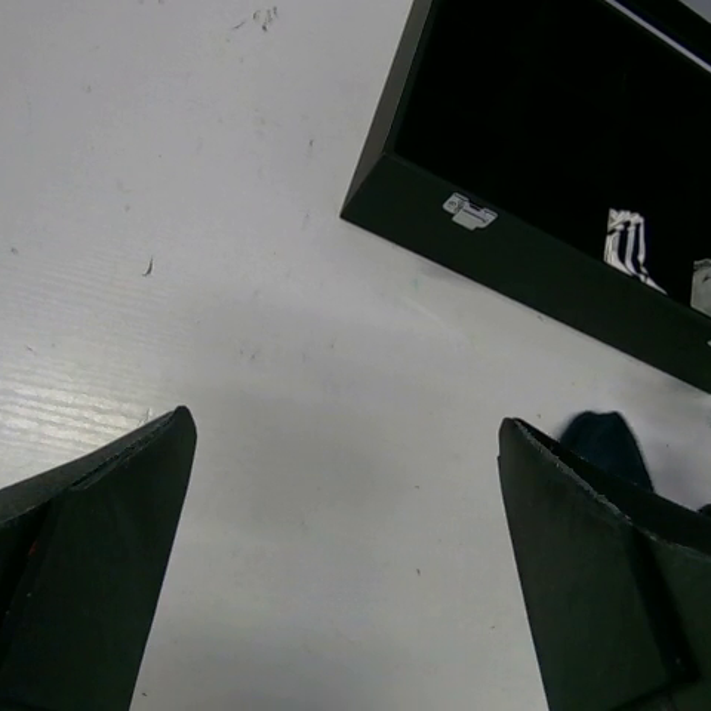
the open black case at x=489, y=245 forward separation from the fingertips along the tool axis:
0.217 metres.
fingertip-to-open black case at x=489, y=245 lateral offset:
Right by 0.082 metres.
